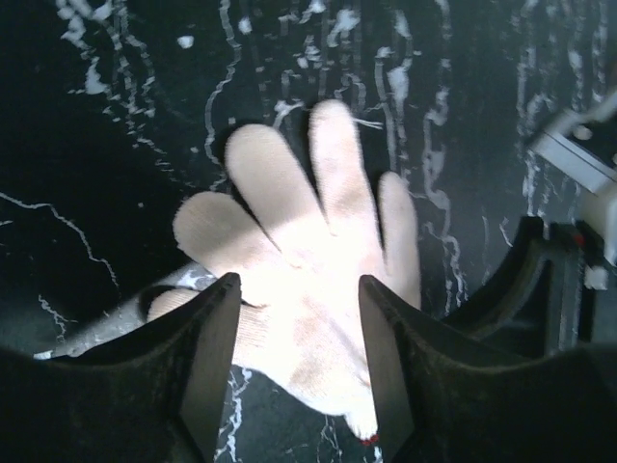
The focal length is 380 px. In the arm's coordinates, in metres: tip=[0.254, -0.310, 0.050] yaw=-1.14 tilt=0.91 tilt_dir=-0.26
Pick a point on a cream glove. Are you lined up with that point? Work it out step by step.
Cream glove: pixel (301, 264)
Spot straight below the gripper: (257, 264)
Gap right in the image ≈ 0.024 m
Gap up in the image ≈ -0.005 m
Image right, in the arm's axes = (cos(yaw), sin(yaw)) = (cos(-1.14), sin(-1.14)) = (0.418, -0.909)
Image up, in the arm's axes = (-sin(yaw), cos(yaw)) = (0.909, 0.418)
Move = gap right × image right + gap up × image up = 0.024 × (0.418, -0.909) + (-0.005) × (0.909, 0.418) = (0.005, -0.024) m
Goal = tip + move = (0.254, -0.310) + (0.005, -0.024) = (0.259, -0.334) m
Length of the move = √(0.005² + (-0.024)²) = 0.025 m
Lined up (within 0.02 m)? 0.025 ≥ 0.02, so no
